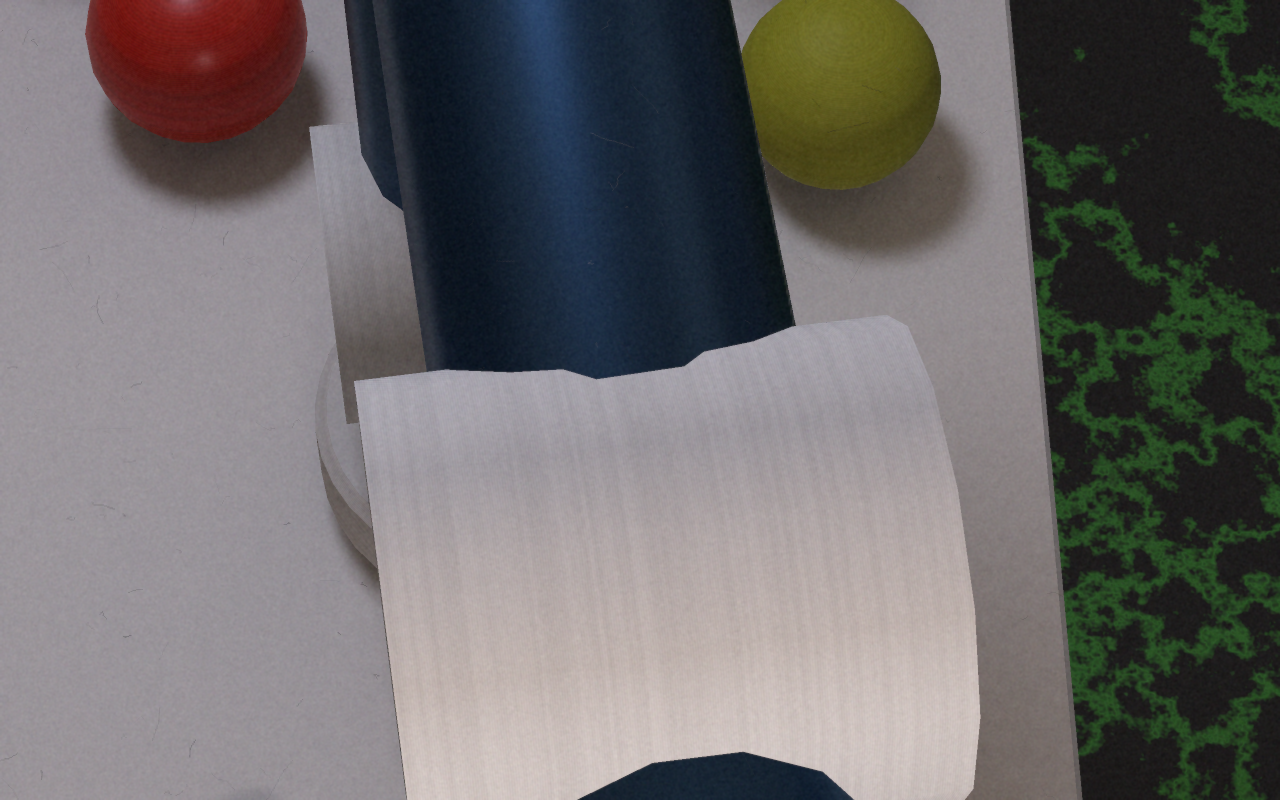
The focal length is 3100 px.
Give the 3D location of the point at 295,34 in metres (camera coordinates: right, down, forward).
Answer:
(-0.117, -0.124, 1.049)

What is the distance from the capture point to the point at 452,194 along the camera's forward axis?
1.815 feet

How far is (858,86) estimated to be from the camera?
1020 millimetres

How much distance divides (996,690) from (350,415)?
0.753 ft

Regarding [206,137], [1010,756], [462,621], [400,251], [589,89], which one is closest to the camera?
[462,621]

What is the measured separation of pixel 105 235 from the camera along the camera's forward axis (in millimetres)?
1060

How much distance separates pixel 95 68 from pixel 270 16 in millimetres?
64

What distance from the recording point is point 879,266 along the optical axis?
1059 millimetres

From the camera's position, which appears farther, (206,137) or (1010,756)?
(206,137)

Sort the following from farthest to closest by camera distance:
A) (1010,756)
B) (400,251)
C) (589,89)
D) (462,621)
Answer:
(1010,756)
(400,251)
(589,89)
(462,621)

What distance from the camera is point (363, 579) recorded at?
0.996 meters

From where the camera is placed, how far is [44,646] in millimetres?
982

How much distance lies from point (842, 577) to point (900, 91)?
53.9cm

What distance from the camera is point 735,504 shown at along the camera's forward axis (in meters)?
0.506

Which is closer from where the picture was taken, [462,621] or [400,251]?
[462,621]

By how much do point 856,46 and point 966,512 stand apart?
158 mm

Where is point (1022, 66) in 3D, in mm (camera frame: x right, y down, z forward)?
(272, -237, 2203)

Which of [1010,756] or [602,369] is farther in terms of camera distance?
[1010,756]

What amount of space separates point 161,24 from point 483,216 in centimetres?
50.6

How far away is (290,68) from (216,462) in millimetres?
139

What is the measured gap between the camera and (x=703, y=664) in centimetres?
50.4

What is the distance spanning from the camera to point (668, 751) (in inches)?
20.02

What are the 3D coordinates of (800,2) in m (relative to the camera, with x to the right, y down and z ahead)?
(0.054, -0.133, 1.036)
